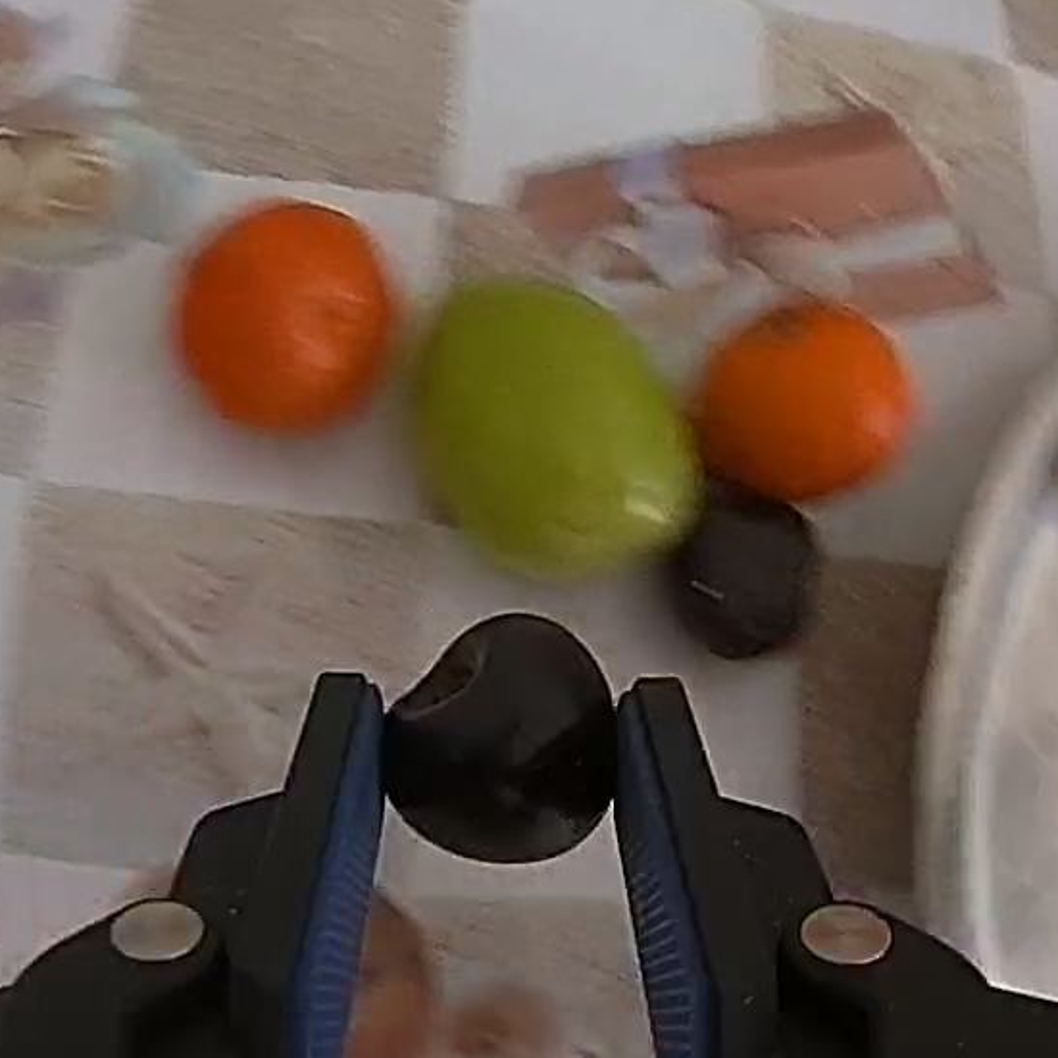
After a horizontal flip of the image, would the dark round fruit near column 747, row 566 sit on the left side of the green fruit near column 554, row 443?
Yes.
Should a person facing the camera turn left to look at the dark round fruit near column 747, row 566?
Yes.
